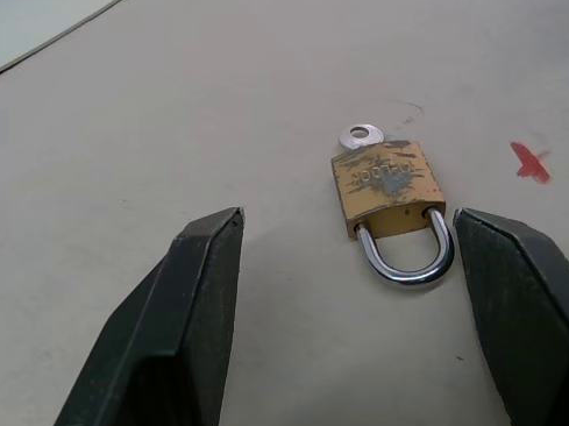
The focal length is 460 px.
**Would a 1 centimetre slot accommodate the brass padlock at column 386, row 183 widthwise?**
No.

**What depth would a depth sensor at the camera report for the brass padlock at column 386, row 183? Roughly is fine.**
11 centimetres.

